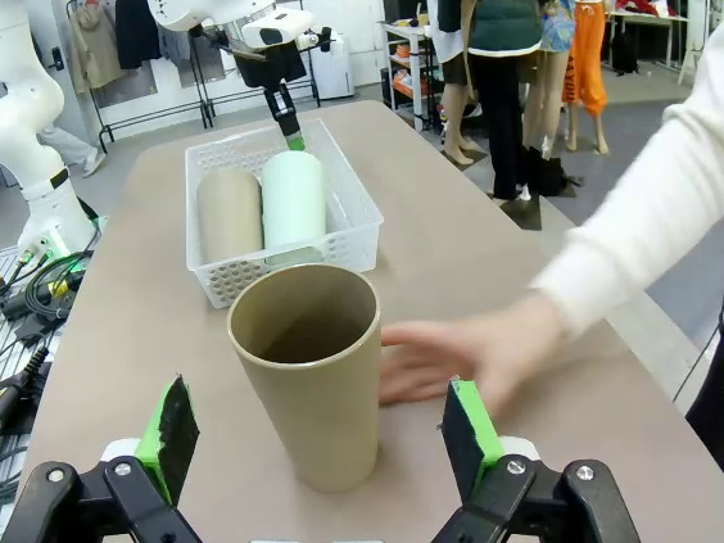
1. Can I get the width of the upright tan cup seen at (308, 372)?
About 2.9 inches.
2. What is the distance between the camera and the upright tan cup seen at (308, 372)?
About 8.8 inches.
